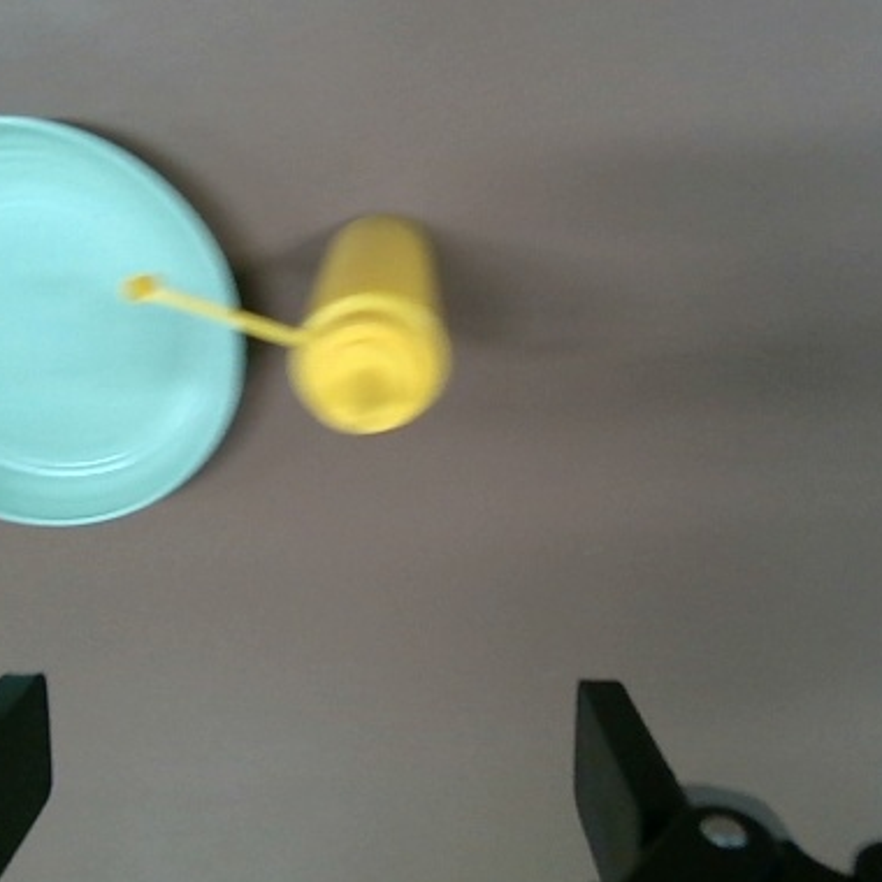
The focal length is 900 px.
Prompt: What depth would a depth sensor at the camera report for the plate seen at <38, 398>?
Response: ~17.6 in

Prompt: Gripper needs to go left or right to reach the plate seen at <38, 398>?
Response: left

Prompt: how far up or down should you move the gripper, in its own frame, to line up on the plate seen at <38, 398>?
Response: 0.6 in up

